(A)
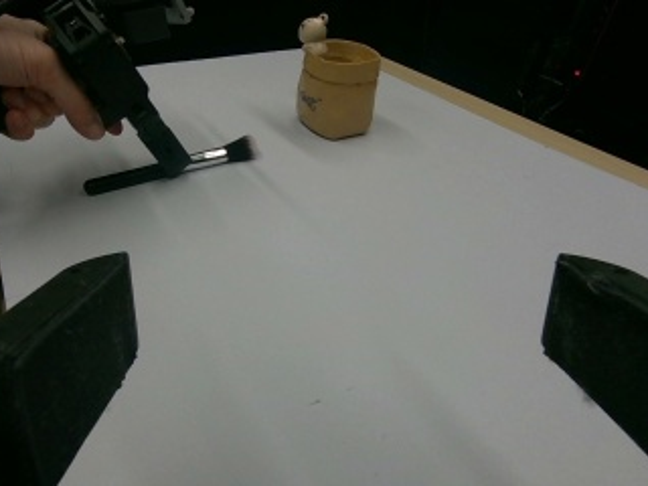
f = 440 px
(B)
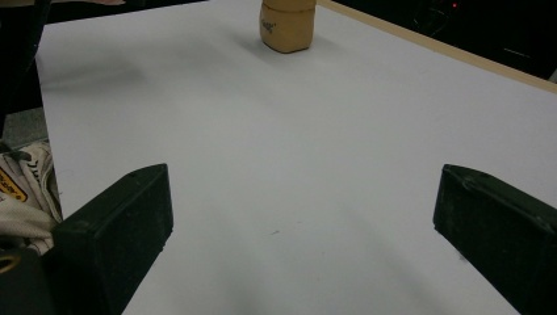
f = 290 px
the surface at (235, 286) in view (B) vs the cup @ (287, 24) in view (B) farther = cup @ (287, 24) in view (B)
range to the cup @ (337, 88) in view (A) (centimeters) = 41.1
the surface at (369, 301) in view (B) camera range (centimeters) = 16.3
